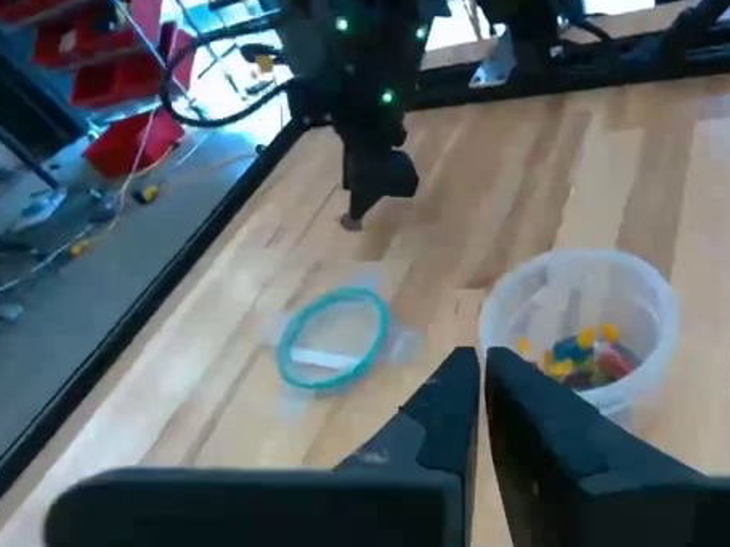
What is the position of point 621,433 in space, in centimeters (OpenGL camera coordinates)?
(3.4, -2.1, -6.4)

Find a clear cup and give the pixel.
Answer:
(584,352)

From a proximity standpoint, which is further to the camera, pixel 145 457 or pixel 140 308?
pixel 140 308

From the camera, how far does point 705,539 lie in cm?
3.2

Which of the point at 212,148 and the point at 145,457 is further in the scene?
the point at 212,148

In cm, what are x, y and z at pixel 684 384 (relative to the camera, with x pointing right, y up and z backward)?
(21.0, -7.3, -31.8)

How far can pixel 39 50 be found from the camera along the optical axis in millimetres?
2799

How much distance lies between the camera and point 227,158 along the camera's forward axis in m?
2.561

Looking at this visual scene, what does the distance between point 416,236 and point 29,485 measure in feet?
1.454

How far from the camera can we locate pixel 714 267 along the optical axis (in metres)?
0.364

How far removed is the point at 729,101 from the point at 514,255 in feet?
0.902

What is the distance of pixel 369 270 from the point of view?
1.767 ft

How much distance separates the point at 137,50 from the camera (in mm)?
2763

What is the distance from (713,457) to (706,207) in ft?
0.721

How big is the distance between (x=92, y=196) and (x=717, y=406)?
2762 mm

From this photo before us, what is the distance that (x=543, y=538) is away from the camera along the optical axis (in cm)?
6.2

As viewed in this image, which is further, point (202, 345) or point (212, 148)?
point (212, 148)

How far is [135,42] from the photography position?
2.723 metres
